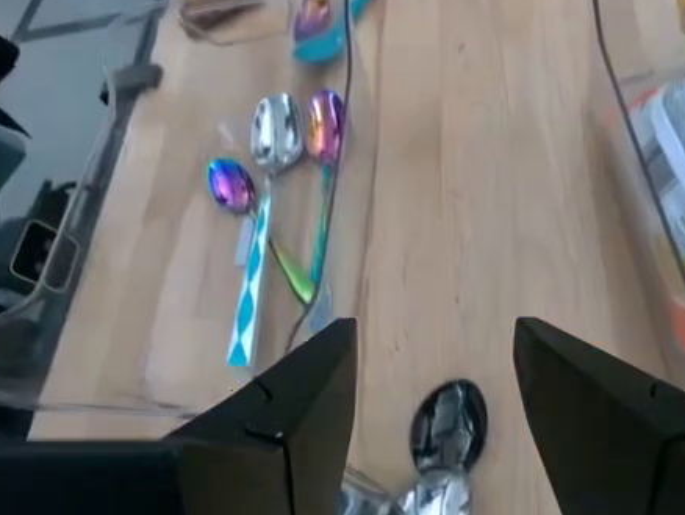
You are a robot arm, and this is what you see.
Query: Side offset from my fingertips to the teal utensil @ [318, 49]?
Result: 66 mm left
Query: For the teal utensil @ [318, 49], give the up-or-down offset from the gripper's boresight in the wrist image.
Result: 64 mm up
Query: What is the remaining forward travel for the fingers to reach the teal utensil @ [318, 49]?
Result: 352 mm
